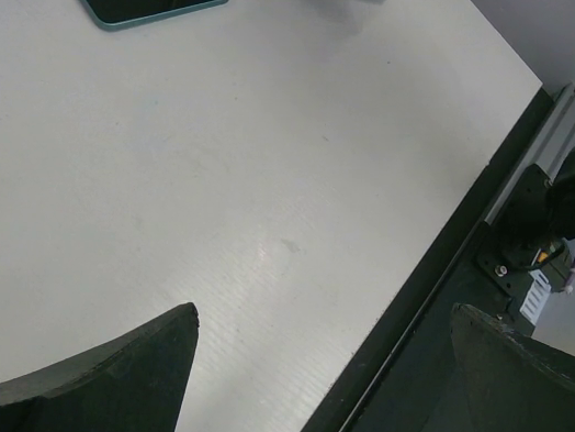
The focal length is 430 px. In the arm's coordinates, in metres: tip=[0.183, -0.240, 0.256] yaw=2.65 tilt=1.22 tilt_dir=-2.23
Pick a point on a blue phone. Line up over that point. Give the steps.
Blue phone: pixel (112, 10)
Where the gripper would land: (207, 361)
Gap right in the image ≈ -0.115 m
Gap up in the image ≈ 0.310 m
Image right, in the arm's axes = (cos(yaw), sin(yaw)) = (cos(2.65), sin(2.65)) = (-0.882, 0.472)
Image up, in the arm's axes = (-sin(yaw), cos(yaw)) = (-0.472, -0.882)
Move = gap right × image right + gap up × image up = -0.115 × (-0.882, 0.472) + 0.310 × (-0.472, -0.882) = (-0.045, -0.328) m
Goal = tip + move = (0.183, -0.240) + (-0.045, -0.328) = (0.138, -0.568) m
Length of the move = √((-0.045)² + (-0.328)²) = 0.331 m
Lined up before the move (within 0.02 m)? 0.331 ≥ 0.02, so no
